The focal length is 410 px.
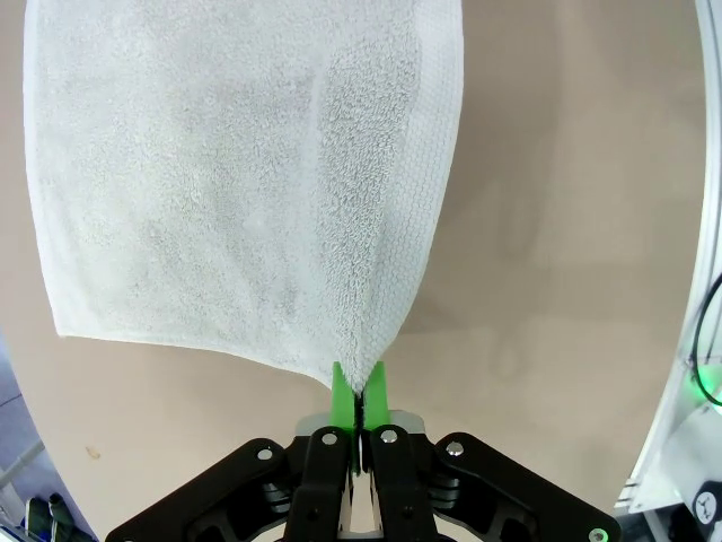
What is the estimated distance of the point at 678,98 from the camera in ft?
0.547

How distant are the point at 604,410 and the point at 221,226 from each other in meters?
0.274

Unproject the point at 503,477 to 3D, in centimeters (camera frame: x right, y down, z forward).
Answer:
(3.4, 4.7, 8.6)

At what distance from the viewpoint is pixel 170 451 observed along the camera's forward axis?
0.991 feet

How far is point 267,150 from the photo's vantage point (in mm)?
214

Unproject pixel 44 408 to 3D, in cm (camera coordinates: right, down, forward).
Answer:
(-33.5, 13.7, 32.7)

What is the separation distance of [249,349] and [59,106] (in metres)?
0.228

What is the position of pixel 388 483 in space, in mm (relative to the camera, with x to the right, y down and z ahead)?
(7, 47, 86)

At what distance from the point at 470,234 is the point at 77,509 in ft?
9.813

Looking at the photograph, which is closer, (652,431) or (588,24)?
(588,24)

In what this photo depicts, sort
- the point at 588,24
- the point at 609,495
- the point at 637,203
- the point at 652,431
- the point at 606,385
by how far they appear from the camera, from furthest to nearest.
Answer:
1. the point at 652,431
2. the point at 609,495
3. the point at 606,385
4. the point at 637,203
5. the point at 588,24

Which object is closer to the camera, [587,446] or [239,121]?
[239,121]

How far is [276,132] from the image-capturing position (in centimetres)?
21.0

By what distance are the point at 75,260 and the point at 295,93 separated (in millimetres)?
208

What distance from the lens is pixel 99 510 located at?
14.69 inches

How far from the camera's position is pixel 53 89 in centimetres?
21.8

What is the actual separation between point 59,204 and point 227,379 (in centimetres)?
18.5

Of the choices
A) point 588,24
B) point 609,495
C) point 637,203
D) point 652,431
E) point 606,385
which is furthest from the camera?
point 652,431

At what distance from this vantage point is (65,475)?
0.365m

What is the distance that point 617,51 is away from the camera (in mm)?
167

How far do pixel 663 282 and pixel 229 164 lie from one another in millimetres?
268

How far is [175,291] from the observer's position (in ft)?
0.823

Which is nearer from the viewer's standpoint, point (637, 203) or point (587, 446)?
point (637, 203)
